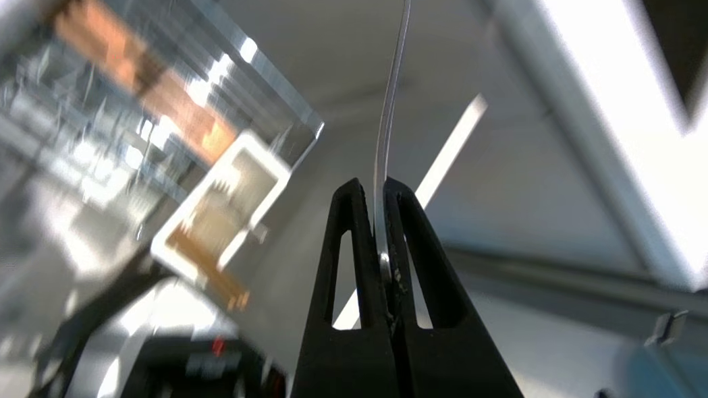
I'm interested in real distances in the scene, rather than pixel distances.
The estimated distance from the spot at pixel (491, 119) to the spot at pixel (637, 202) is 19 cm.
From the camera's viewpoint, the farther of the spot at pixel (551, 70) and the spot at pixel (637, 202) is the spot at pixel (637, 202).
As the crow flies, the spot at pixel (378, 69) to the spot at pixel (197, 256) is 32 cm.
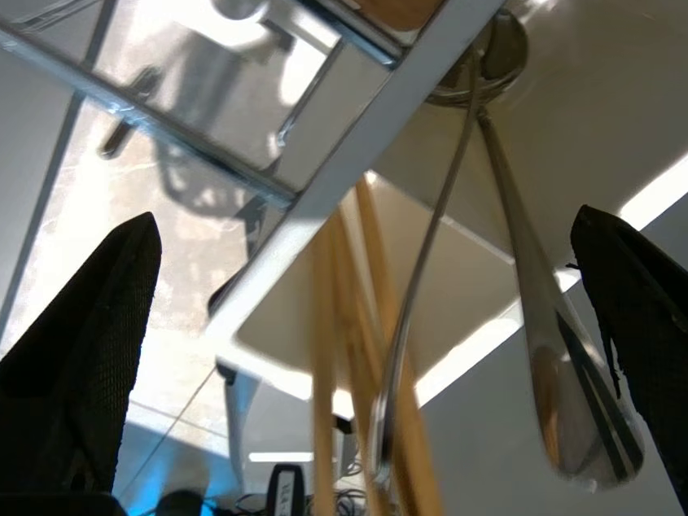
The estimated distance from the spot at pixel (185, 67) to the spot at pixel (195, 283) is 38 cm.
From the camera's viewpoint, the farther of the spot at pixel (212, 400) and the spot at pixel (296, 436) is the spot at pixel (212, 400).
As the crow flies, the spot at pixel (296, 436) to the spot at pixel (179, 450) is 59 cm.
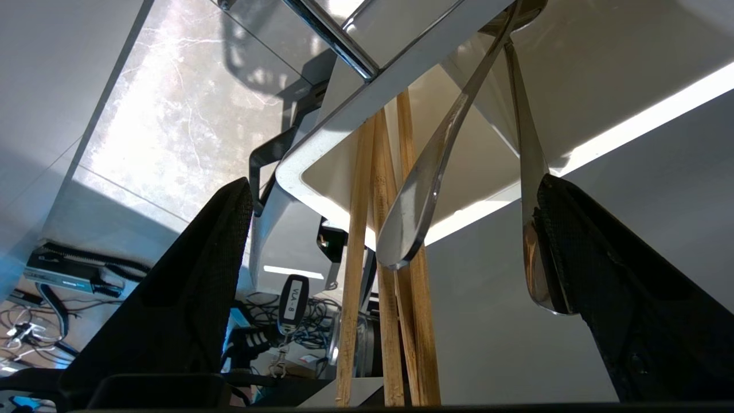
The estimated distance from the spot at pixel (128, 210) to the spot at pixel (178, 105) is 45 cm.
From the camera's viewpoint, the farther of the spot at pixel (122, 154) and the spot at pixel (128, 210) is the spot at pixel (128, 210).
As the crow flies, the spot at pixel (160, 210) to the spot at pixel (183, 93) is 43 cm.
